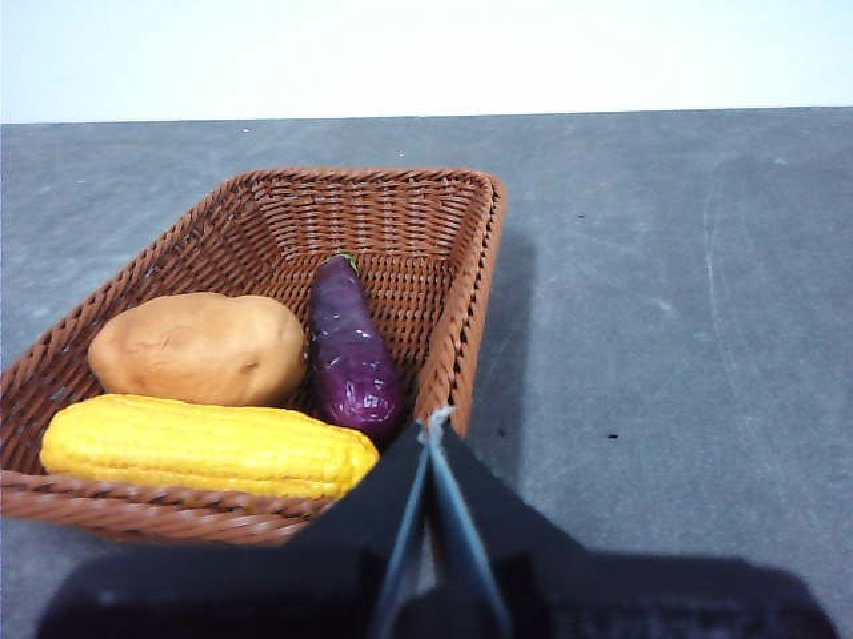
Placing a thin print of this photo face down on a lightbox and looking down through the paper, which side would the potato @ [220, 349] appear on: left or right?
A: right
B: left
A
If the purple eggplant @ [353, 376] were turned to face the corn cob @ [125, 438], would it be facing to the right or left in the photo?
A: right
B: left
B
